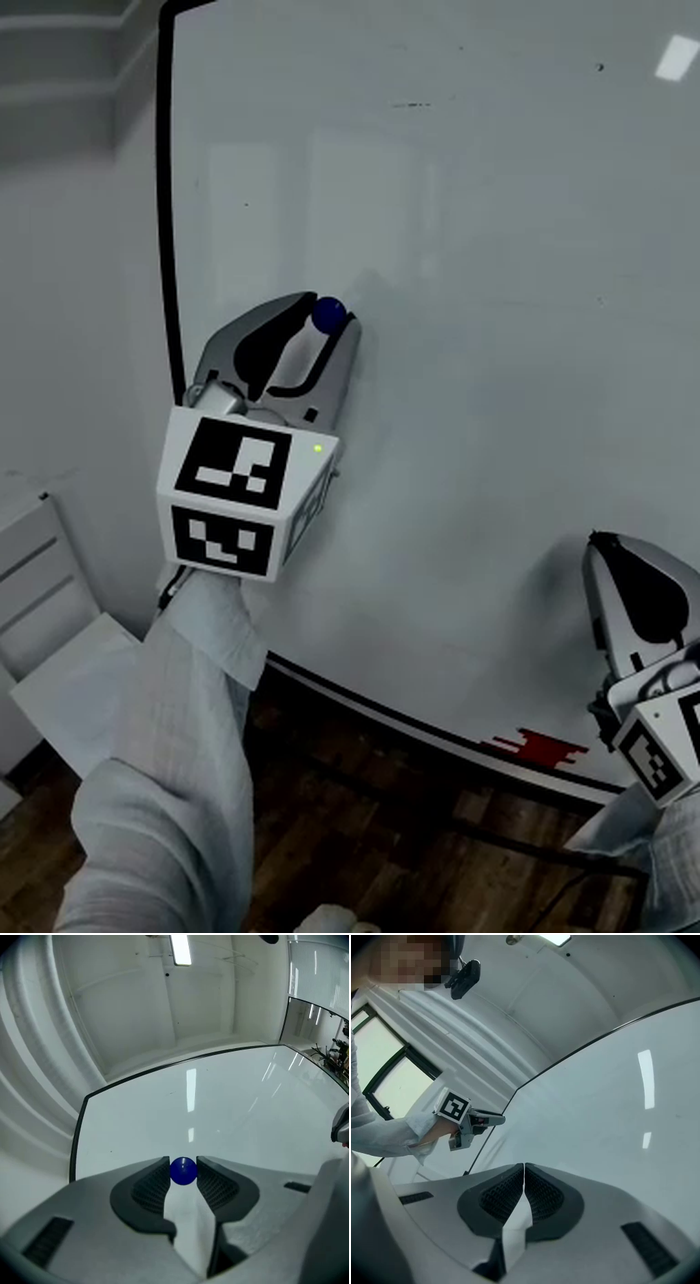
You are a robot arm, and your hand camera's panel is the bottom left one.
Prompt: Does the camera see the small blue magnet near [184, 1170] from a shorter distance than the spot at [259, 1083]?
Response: yep

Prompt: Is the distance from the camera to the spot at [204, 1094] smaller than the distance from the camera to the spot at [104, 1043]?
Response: yep

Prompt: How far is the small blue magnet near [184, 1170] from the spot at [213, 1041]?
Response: about 96.5 inches

